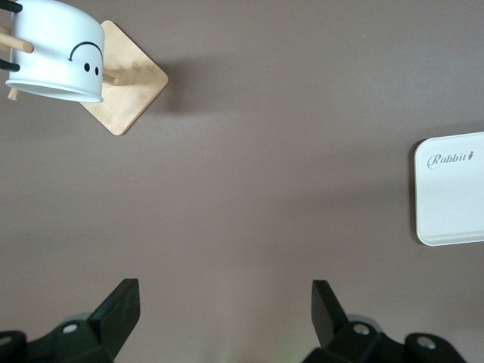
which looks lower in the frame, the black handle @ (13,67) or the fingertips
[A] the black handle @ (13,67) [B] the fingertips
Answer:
B
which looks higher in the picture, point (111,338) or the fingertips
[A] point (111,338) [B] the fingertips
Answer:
B
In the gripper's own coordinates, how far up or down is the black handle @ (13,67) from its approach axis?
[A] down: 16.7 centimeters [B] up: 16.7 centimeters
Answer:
B
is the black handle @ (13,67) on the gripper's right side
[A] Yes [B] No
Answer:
B
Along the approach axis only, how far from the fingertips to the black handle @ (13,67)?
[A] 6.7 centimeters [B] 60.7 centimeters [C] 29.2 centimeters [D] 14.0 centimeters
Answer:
D
